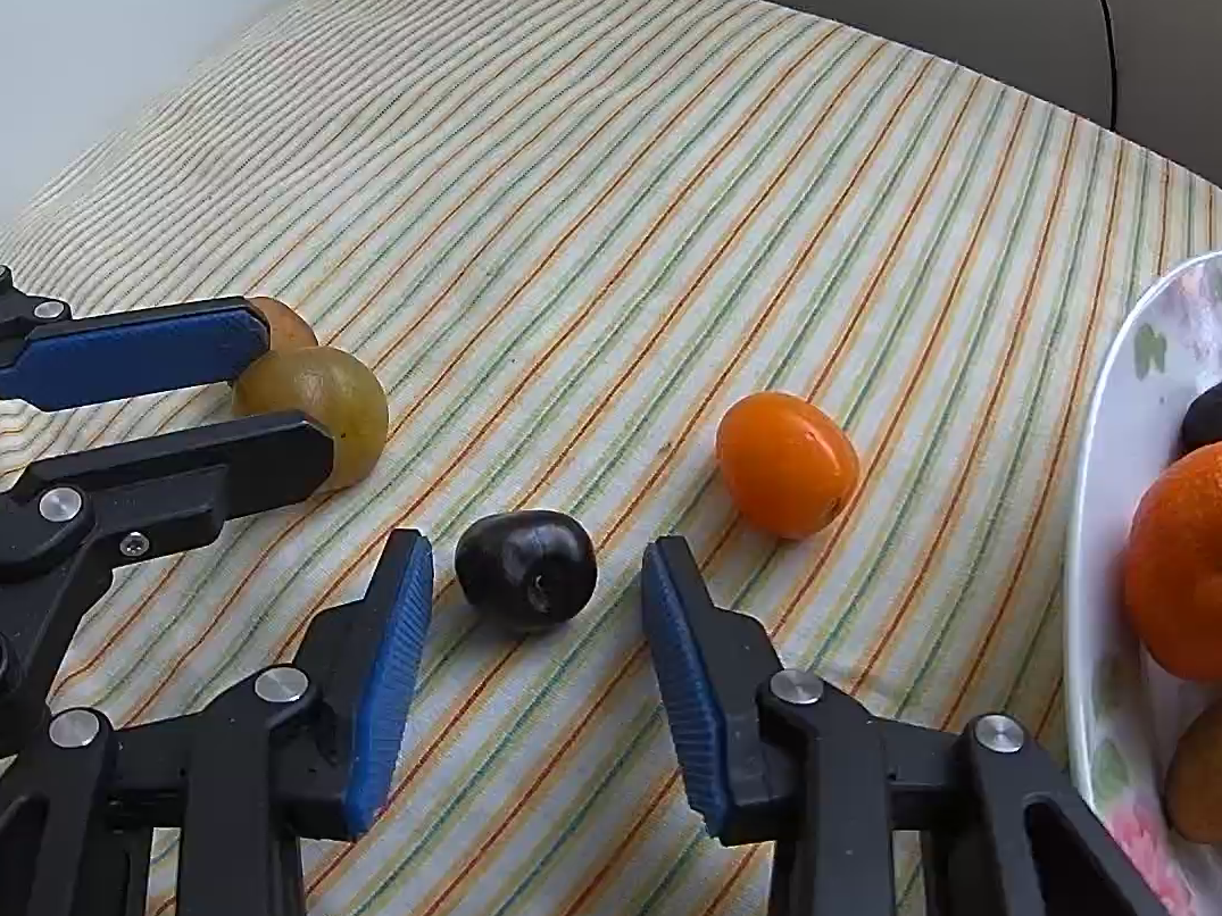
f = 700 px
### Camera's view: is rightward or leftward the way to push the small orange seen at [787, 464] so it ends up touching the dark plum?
leftward

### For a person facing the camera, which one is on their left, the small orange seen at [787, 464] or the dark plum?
the small orange

